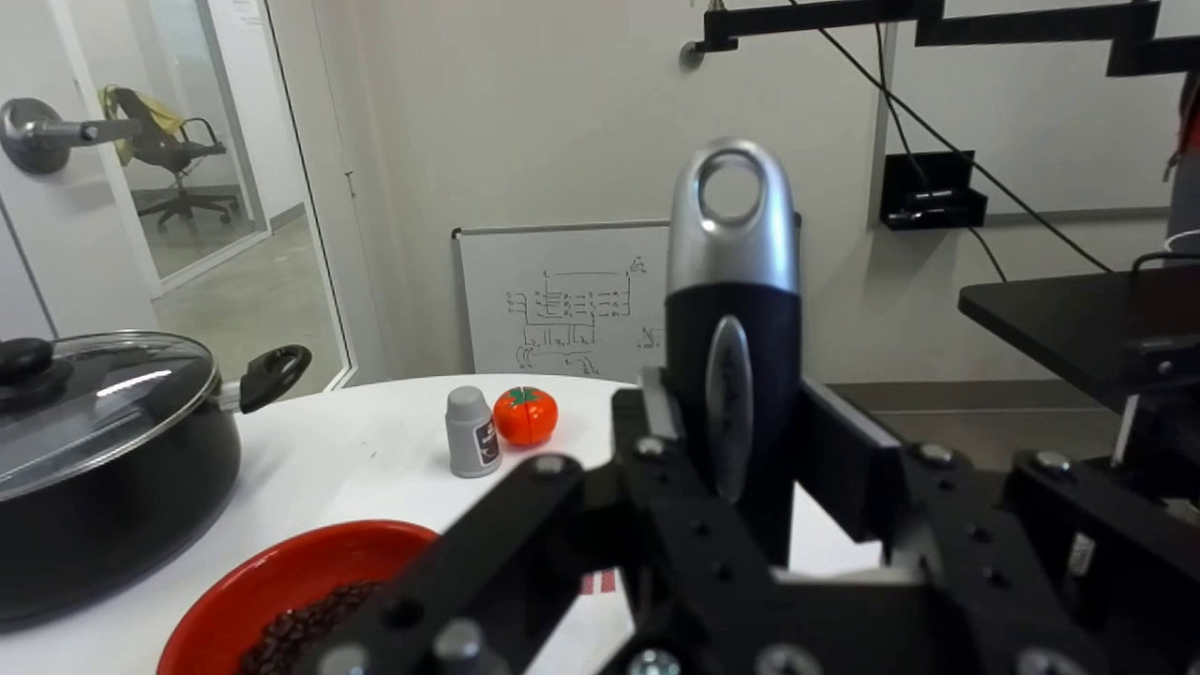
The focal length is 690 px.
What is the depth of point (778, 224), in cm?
15.1
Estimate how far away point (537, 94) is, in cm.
179.7
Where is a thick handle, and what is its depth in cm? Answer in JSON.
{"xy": [277, 368], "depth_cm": 54.3}
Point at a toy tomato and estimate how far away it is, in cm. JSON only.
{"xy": [522, 411], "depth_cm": 61.2}
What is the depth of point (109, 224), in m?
0.907
